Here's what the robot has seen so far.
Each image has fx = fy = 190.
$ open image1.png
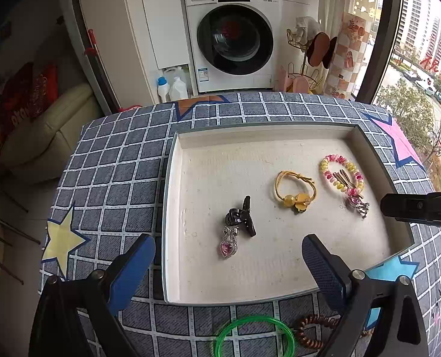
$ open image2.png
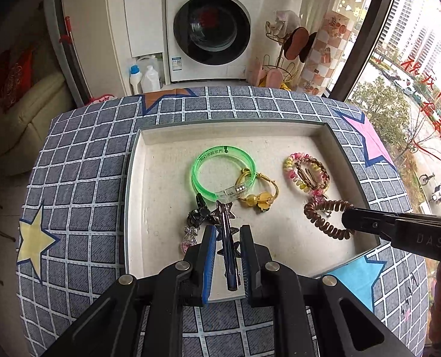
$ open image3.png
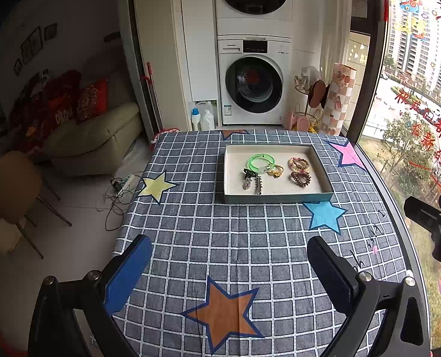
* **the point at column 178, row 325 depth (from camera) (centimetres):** 26
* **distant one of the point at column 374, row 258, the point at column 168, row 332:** point at column 374, row 258
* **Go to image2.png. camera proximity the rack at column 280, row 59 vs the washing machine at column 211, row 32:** washing machine
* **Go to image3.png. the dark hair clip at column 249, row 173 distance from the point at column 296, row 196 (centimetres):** 14
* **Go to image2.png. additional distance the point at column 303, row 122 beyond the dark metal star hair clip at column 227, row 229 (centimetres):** 13
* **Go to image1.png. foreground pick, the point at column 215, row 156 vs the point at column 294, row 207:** point at column 294, row 207
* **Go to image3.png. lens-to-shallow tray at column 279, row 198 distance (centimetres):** 44
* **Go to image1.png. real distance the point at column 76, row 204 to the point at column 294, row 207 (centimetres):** 32
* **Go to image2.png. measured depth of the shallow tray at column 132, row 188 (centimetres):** 19
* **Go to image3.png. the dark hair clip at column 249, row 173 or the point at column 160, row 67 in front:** dark hair clip at column 249, row 173
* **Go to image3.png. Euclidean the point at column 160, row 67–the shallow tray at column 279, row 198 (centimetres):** 117
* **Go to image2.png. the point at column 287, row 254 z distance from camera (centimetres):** 18
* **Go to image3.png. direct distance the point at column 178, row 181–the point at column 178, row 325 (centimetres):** 38
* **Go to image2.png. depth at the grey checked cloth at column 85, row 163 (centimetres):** 23
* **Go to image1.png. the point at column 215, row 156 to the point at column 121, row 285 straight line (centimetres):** 21
